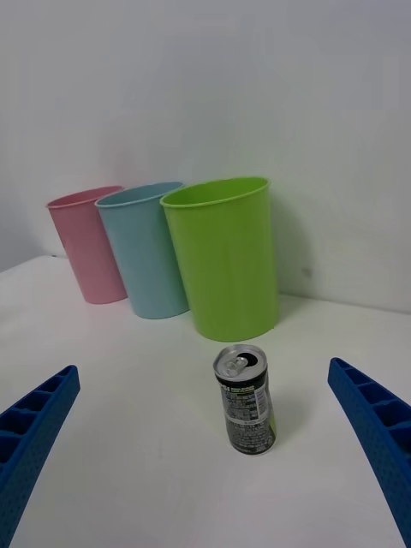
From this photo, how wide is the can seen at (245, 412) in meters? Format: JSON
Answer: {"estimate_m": 0.045}
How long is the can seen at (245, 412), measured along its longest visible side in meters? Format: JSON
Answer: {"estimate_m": 0.113}
